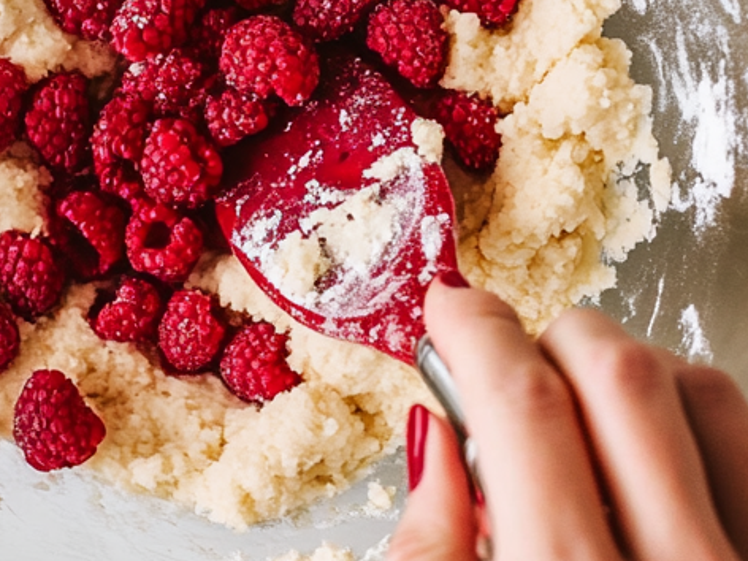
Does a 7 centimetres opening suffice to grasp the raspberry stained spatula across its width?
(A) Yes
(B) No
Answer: A
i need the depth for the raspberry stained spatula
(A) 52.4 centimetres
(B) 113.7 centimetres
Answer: A
